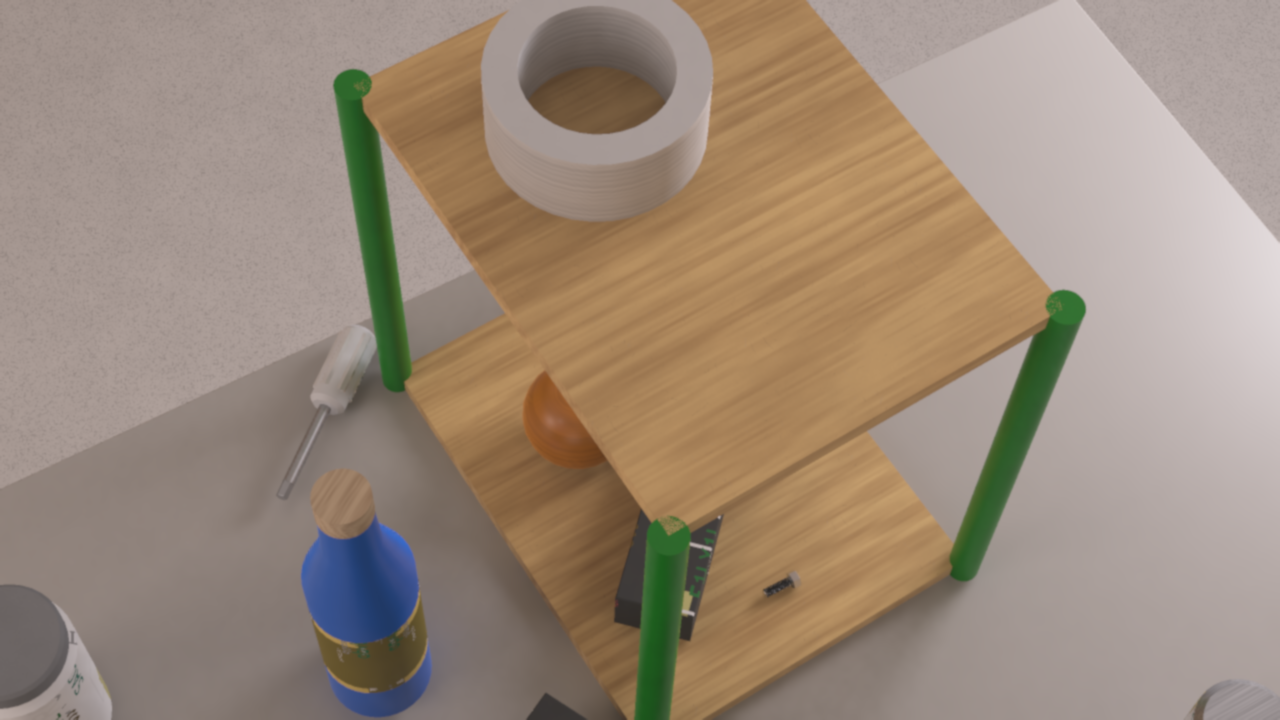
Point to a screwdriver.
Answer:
(333, 391)

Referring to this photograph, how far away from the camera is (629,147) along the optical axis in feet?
3.194

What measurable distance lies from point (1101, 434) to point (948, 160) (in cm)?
22.1

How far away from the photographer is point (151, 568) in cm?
124.5

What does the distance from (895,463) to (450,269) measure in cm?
123.7

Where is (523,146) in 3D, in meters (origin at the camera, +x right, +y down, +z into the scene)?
(-0.054, -0.099, 0.976)

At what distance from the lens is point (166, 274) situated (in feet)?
8.017

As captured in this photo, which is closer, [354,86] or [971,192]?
[354,86]

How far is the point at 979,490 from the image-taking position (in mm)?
1160

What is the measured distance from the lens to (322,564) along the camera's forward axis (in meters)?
1.063

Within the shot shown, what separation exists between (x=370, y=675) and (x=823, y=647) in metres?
0.266

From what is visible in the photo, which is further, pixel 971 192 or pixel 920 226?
pixel 971 192

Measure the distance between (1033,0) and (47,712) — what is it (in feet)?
6.182

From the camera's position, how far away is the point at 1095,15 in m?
2.668

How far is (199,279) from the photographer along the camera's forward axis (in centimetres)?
244.1

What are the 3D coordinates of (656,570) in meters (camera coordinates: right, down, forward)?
(0.007, 0.095, 0.943)

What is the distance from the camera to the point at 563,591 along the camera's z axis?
1233 mm

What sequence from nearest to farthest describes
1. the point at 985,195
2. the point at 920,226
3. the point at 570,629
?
the point at 920,226 < the point at 570,629 < the point at 985,195

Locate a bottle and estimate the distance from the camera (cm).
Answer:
(364,601), 107.2 cm
